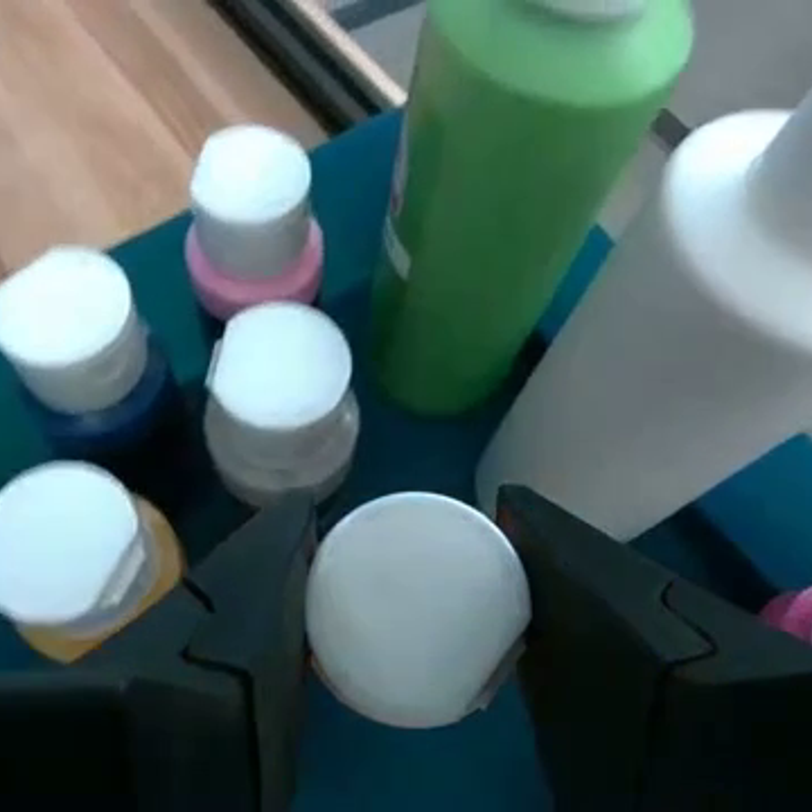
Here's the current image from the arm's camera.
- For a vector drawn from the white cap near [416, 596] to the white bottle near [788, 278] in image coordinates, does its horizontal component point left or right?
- Right.
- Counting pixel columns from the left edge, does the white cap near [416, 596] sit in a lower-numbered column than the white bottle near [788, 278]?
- Yes.
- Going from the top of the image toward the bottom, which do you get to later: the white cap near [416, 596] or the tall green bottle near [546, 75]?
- The white cap.
